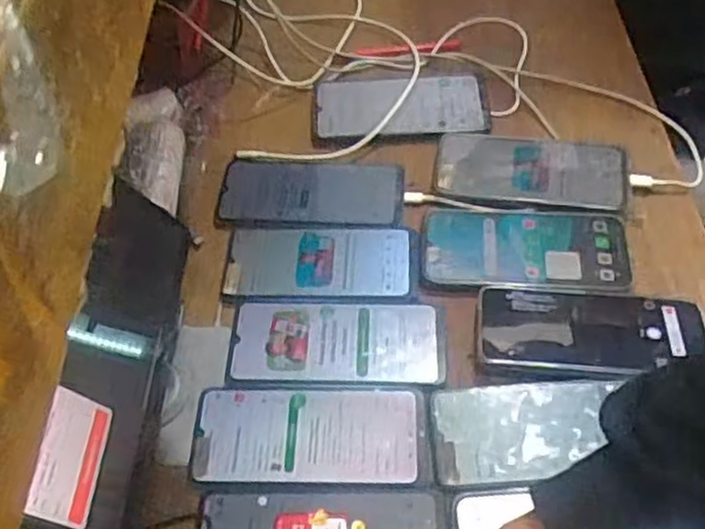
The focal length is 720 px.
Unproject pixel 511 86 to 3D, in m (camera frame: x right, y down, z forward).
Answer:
(0.160, -0.179, 0.728)

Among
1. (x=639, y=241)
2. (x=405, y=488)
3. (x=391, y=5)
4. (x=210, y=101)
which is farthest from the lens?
(x=391, y=5)

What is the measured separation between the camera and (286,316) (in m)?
0.578

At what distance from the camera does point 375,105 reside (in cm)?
71.4

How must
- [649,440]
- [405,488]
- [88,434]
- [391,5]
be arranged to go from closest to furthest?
[649,440] → [88,434] → [405,488] → [391,5]

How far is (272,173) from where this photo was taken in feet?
2.214

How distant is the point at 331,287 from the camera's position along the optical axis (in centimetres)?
59.5

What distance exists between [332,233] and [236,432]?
0.192 meters

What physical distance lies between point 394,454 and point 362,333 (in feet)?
0.334

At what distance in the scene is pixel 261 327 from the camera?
575 millimetres

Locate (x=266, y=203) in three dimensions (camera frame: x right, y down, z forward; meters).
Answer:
(-0.078, -0.055, 0.655)

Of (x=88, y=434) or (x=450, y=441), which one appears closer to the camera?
(x=88, y=434)

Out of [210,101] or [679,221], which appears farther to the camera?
[210,101]

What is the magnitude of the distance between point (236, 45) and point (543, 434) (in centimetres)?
51.6

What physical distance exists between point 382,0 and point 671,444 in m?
0.724

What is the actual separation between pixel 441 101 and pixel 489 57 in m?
0.091

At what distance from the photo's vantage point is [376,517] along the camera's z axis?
0.486 m

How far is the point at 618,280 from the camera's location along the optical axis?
0.587m

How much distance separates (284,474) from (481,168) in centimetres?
33.0

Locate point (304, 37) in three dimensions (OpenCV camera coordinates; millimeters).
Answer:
(-51, -244, 778)

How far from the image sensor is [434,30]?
0.965 meters

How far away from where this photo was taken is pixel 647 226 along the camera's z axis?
2.036ft

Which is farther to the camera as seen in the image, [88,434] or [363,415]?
[363,415]
